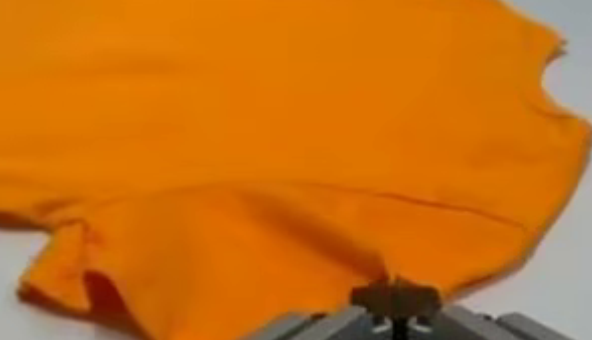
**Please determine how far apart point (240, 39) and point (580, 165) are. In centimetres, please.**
approx. 25.2 centimetres

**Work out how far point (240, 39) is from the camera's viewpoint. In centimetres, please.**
approx. 47.4 centimetres

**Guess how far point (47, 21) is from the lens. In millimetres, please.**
approx. 490 millimetres

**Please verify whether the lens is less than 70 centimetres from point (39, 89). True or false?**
true

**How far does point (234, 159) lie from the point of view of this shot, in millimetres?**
approx. 331 millimetres

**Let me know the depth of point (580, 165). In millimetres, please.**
approx. 325 millimetres

